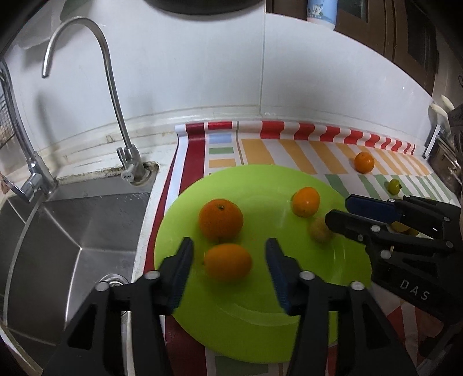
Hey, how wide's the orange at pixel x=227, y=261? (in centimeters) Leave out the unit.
3.8
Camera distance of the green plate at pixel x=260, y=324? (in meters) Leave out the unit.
0.111
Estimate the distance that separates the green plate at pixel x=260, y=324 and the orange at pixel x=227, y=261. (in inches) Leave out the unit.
2.3
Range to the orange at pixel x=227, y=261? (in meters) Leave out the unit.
0.123
